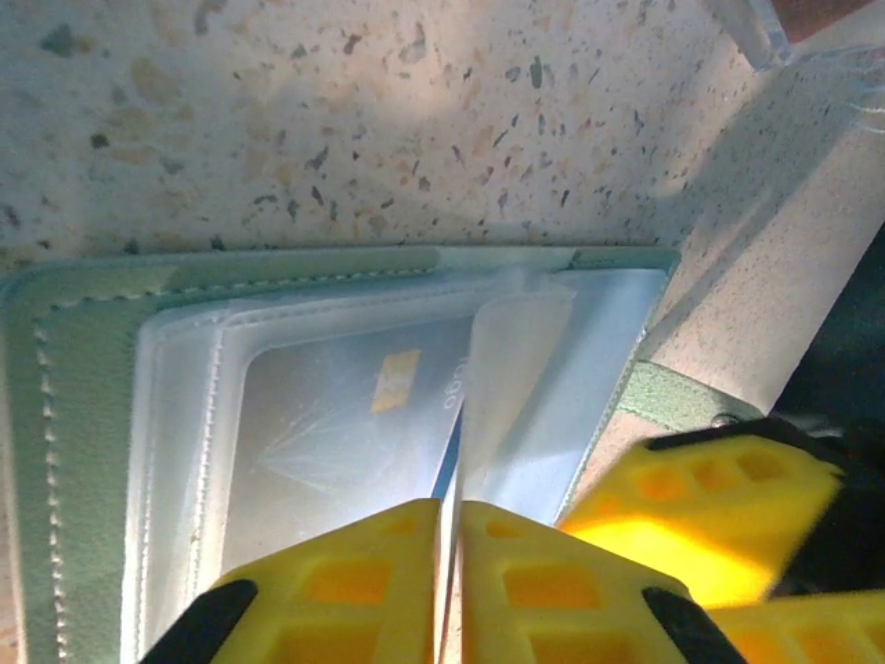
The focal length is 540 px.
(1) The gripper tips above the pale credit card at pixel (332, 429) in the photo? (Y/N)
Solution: N.
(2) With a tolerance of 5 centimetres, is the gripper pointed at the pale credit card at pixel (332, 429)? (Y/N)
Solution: Y
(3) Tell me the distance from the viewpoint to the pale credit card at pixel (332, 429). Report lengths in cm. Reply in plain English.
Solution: 8.4 centimetres or so.
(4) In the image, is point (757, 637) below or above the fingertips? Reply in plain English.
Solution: In the image, point (757, 637) is below the fingertips.
